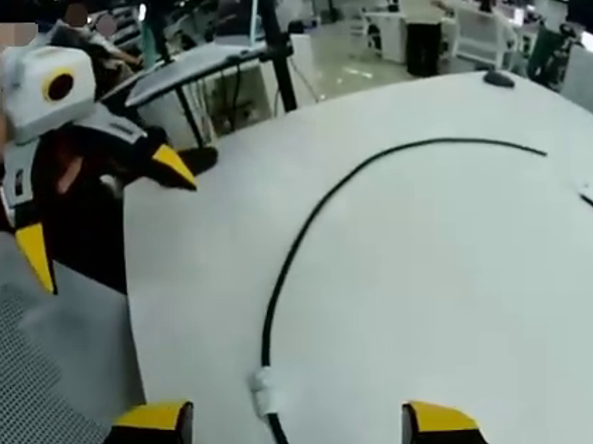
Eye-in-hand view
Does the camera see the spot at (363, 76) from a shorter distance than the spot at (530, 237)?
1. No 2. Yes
1.
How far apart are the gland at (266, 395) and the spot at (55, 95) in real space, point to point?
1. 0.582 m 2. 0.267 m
2.
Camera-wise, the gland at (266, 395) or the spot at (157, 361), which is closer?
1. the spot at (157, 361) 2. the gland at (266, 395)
2.
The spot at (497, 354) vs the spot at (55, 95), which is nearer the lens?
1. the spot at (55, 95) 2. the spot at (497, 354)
1.
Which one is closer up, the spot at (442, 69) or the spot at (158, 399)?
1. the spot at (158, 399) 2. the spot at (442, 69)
1.
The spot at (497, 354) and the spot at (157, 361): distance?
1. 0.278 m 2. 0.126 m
1.
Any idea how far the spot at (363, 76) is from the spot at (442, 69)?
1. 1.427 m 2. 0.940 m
2.
